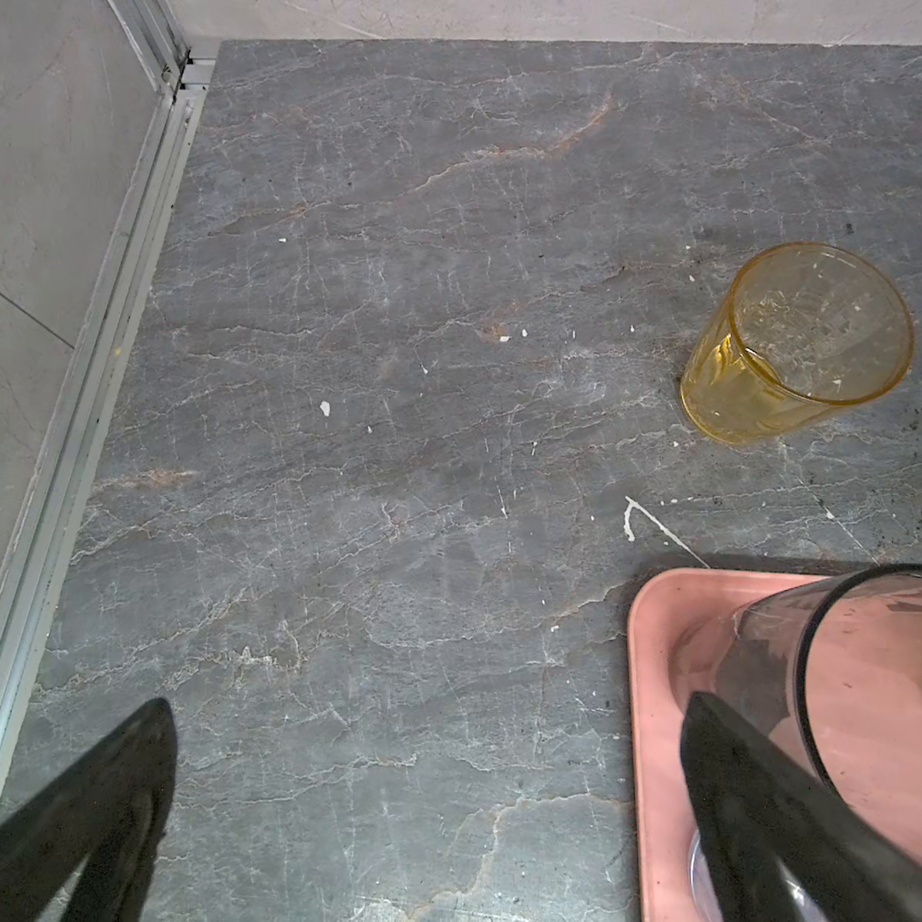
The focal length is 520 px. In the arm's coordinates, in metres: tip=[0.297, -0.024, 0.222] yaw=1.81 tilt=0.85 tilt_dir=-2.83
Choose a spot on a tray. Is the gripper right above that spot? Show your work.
Tray: pixel (669, 593)
Spot straight below the gripper: (453, 683)
Offset right in the picture ≈ 0.124 m
Offset up in the picture ≈ 0.044 m
Picture right, in the arm's axes = (cos(yaw), sin(yaw)) = (cos(1.81), sin(1.81)) = (-0.237, 0.972)
Picture up, in the arm's axes = (-sin(yaw), cos(yaw)) = (-0.972, -0.237)
Move = offset right × picture right + offset up × picture up = 0.124 × (-0.237, 0.972) + 0.044 × (-0.972, -0.237) = (-0.072, 0.110) m
New position = tip + move = (0.297, -0.024) + (-0.072, 0.110) = (0.225, 0.086) m
Distance to move = √((-0.072)² + 0.110²) = 0.131 m
Lined up (within 0.02 m)? 0.131 ≥ 0.02, so no
